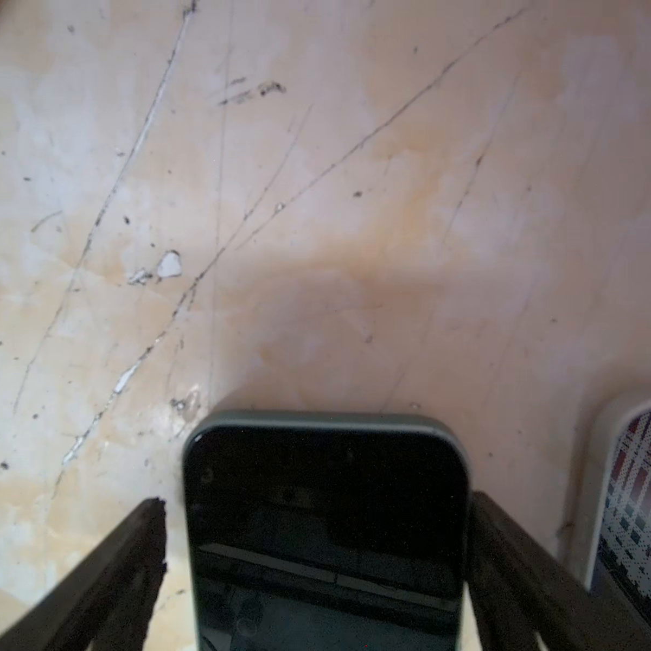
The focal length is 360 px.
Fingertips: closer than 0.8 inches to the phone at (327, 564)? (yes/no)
yes
